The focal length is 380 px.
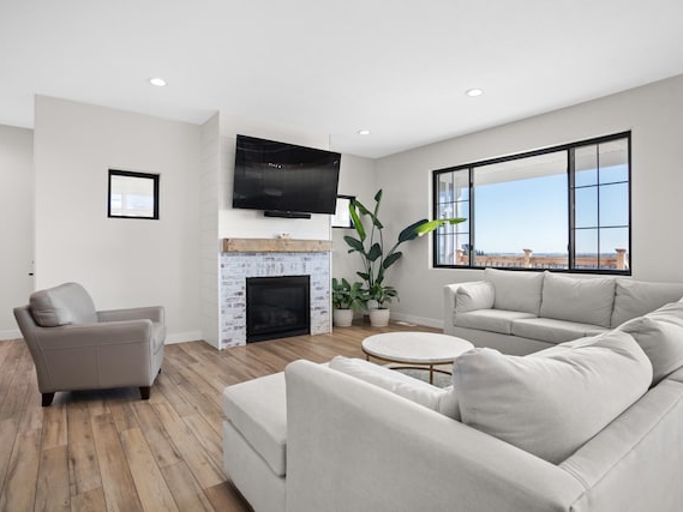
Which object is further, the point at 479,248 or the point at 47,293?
the point at 479,248

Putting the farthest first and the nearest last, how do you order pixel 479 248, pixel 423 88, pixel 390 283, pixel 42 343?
pixel 390 283 > pixel 479 248 > pixel 423 88 > pixel 42 343

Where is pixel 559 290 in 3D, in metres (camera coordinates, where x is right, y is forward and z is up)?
(2.06, 3.61, -0.33)

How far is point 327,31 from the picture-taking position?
264 centimetres

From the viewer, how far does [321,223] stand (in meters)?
5.18

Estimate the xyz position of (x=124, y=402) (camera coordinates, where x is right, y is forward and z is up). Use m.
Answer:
(-1.57, 2.78, -1.06)

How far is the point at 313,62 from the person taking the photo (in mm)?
3091

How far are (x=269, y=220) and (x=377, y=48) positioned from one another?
2453 millimetres

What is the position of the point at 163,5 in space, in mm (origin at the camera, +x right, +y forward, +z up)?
(-1088, 2350, 1535)

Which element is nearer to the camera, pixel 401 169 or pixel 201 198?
pixel 201 198

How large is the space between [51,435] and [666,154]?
5100 mm

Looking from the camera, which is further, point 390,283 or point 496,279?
point 390,283

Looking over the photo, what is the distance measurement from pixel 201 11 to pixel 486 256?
4.12 metres

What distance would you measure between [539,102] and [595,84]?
20.5 inches

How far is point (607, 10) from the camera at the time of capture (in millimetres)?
2391

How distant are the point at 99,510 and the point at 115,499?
78 mm

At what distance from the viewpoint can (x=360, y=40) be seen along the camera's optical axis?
2737 mm

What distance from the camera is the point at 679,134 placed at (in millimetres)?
3289

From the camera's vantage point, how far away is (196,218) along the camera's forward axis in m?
4.68

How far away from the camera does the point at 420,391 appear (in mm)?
1143

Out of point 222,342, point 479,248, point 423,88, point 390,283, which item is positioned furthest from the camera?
point 390,283

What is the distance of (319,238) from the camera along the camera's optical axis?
516 cm

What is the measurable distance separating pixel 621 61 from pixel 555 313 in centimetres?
217
